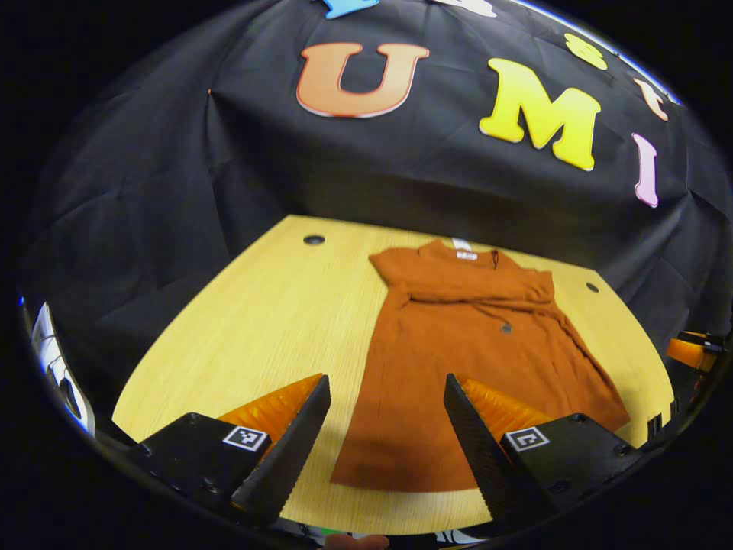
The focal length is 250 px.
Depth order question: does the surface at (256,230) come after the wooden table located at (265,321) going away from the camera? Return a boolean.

true

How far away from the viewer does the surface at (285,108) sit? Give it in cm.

44.4 centimetres from the camera.

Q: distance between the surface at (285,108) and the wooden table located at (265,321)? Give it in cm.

I get 55.6 centimetres.

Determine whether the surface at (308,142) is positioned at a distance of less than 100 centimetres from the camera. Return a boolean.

true

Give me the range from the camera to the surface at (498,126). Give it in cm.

About 39.4 centimetres from the camera.

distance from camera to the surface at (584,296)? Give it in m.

The camera is 0.468 metres from the surface at (584,296).

